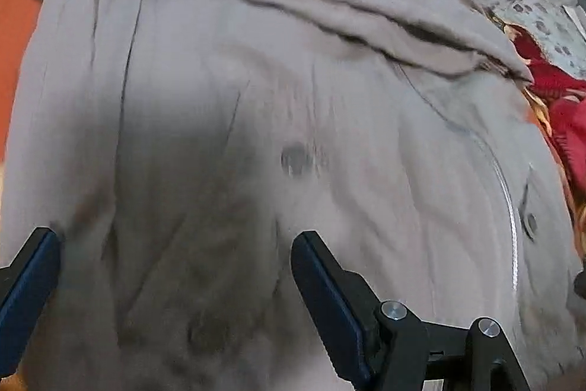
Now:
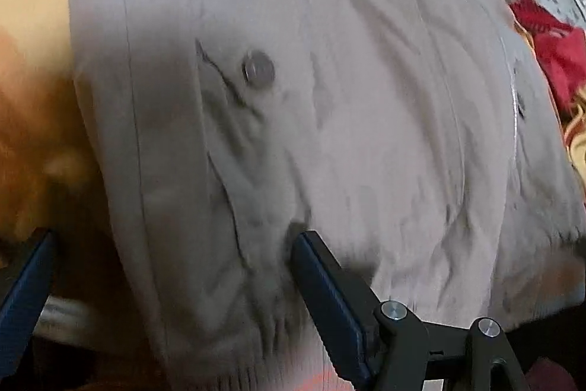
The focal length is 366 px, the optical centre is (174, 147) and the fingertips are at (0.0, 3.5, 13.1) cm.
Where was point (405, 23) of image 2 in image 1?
[395, 222]
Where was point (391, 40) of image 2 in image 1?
[375, 247]
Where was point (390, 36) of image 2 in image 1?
[374, 242]
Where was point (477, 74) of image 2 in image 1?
[472, 274]
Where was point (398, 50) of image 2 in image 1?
[383, 259]
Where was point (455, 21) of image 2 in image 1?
[456, 209]
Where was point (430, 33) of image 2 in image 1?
[422, 229]
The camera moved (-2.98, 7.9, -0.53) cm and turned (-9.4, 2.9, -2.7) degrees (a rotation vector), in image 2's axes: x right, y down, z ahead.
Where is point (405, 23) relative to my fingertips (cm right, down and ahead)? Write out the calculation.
In image 1: (395, 222)
Lens distortion: too large to triangulate
Depth by eye: about 15.0 cm
Right of the camera: about 11.7 cm
Down from the camera: about -6.3 cm
From the fingertips = (right, down, depth) - fingertips = (11.7, -6.3, 15.0) - (0.0, 3.5, 13.1) = (11.7, -9.8, 1.9) cm
Between the fingers? no
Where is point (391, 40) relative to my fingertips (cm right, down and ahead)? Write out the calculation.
In image 1: (375, 247)
Lens distortion: too large to triangulate
Depth by eye: about 14.8 cm
Right of the camera: about 10.4 cm
Down from the camera: about -5.1 cm
From the fingertips = (right, down, depth) - fingertips = (10.4, -5.1, 14.8) - (0.0, 3.5, 13.1) = (10.4, -8.6, 1.7) cm
Between the fingers? no
